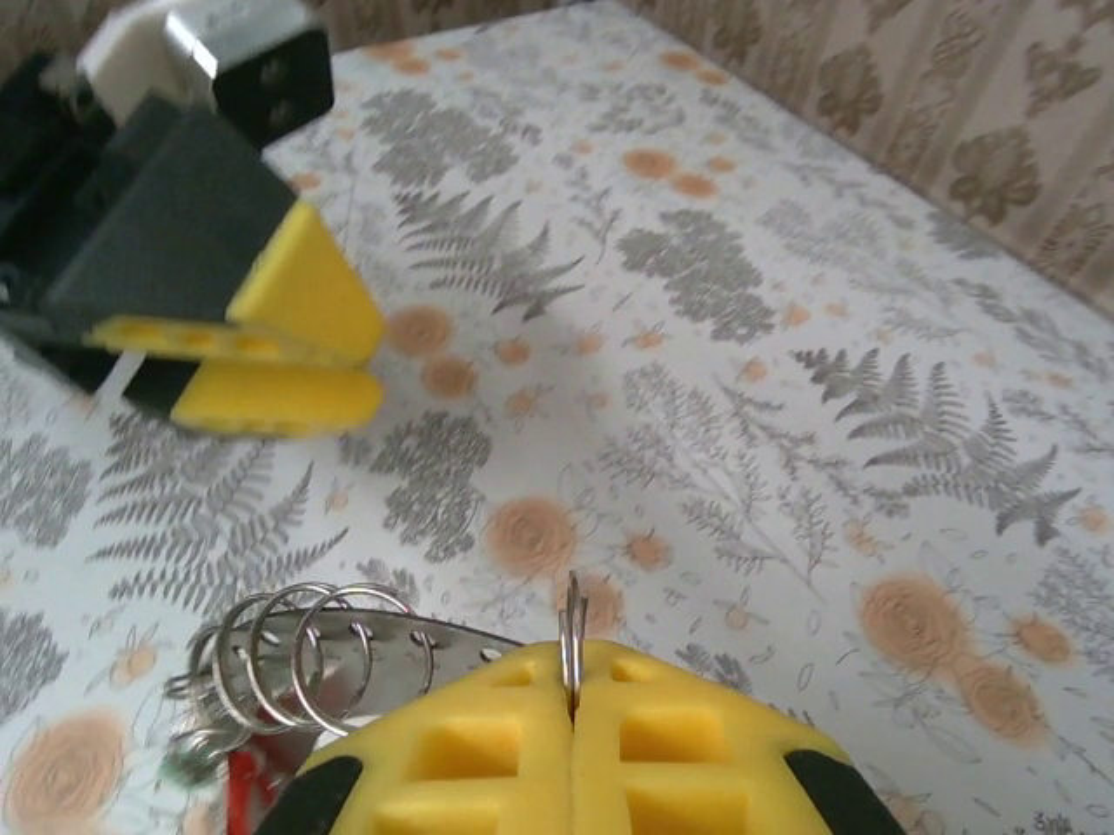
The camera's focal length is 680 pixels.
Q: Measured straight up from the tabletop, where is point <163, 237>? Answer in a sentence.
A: Its height is 186 mm.
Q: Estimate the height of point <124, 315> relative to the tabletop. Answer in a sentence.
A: Its height is 179 mm.
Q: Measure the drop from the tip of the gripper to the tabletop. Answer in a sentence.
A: The tips are 186 mm up.
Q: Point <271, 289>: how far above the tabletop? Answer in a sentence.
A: Its height is 177 mm.
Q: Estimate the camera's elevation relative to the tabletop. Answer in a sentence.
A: It's 281 mm up.
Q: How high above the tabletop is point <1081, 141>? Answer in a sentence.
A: It's 67 mm up.
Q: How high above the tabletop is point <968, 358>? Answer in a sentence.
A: It's 0 mm up.
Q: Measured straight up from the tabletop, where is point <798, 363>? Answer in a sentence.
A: It's 0 mm up.
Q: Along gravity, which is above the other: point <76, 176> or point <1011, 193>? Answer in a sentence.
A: Point <76, 176> is higher.
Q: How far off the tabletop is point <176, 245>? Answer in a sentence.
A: It's 184 mm up.
